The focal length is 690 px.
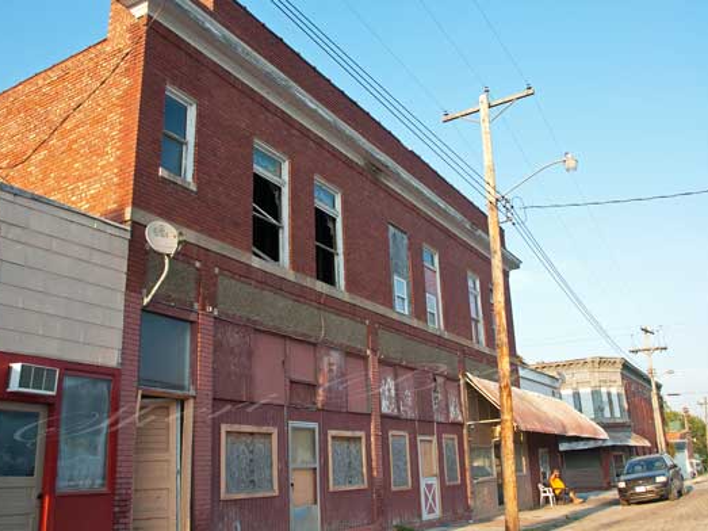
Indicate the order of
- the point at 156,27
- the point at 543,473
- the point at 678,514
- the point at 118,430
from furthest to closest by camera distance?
the point at 543,473 → the point at 678,514 → the point at 156,27 → the point at 118,430

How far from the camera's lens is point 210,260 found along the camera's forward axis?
1196 cm

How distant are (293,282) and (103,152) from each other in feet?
14.8

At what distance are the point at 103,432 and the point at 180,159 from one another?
492 cm

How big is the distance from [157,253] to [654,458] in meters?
22.6

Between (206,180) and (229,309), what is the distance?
2.31 m

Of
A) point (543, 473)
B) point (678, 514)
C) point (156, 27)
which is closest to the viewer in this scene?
point (156, 27)

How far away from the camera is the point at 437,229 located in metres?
21.9

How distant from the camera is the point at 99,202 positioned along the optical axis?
10.9 metres

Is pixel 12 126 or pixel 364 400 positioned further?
pixel 364 400

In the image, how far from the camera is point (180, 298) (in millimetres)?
11228

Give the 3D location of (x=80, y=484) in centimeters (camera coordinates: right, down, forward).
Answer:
(-354, 283, 904)

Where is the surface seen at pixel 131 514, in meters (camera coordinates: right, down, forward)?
(-3.12, 3.49, 9.80)

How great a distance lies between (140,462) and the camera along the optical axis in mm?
10375

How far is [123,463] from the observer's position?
31.6 feet

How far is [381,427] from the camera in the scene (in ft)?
53.6

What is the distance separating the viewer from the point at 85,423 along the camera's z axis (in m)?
9.30

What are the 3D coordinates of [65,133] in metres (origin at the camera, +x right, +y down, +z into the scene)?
(-4.97, -2.28, 12.05)

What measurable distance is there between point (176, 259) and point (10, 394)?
139 inches

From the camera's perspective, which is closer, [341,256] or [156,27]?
[156,27]

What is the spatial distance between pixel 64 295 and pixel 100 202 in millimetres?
2022

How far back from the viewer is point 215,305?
39.1ft

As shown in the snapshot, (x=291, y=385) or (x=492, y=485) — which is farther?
(x=492, y=485)
